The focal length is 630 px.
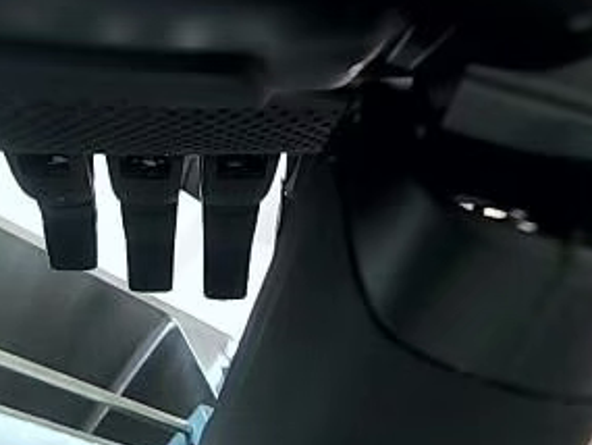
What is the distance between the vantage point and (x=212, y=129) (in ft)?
0.253

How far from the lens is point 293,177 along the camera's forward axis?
8.2cm

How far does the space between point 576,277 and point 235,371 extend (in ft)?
0.126

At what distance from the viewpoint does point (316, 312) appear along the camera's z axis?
64 millimetres

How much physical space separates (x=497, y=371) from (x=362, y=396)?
0.041 feet

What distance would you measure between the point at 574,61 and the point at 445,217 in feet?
0.057

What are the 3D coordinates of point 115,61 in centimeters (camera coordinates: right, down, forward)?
(-1.6, -1.4, 5.5)

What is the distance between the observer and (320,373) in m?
0.064

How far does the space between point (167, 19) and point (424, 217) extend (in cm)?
2.7

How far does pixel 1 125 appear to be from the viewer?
0.074 m

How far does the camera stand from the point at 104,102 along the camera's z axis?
6.3 cm

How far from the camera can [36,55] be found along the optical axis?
0.176ft

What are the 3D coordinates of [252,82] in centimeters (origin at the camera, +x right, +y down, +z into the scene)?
(-0.4, -1.3, 6.0)

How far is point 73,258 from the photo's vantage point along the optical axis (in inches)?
6.20

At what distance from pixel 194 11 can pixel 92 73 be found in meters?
0.012

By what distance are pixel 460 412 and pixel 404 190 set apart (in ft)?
0.072

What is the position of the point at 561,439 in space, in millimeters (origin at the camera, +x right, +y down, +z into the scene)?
(24, 20, 62)

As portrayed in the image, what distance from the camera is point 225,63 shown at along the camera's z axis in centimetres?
5.7
